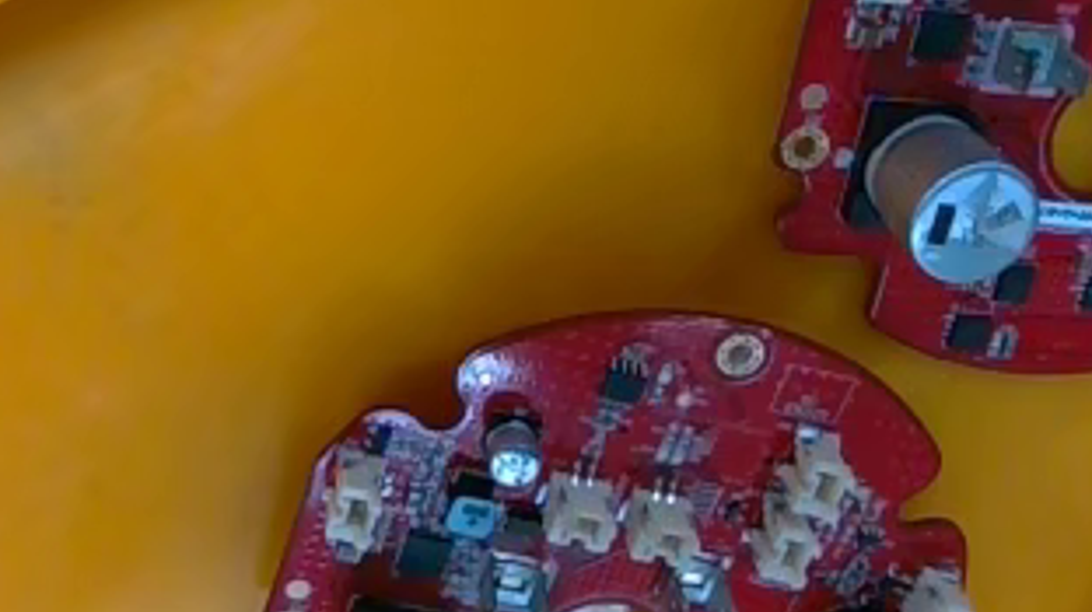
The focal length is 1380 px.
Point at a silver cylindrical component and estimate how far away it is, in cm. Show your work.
Pixel: (946, 194)
Endpoints: (889, 136), (1012, 260)
Size in the image = sqrt((1012 - 889)^2 + (260 - 136)^2) = 175 px
Actual size: about 2.0 cm
Distance = focal length * actual size / size in the image = 1380 * 2.0 / 175 = 15.8 cm
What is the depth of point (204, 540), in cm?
18.2
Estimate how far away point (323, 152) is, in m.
0.17
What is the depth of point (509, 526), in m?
0.18
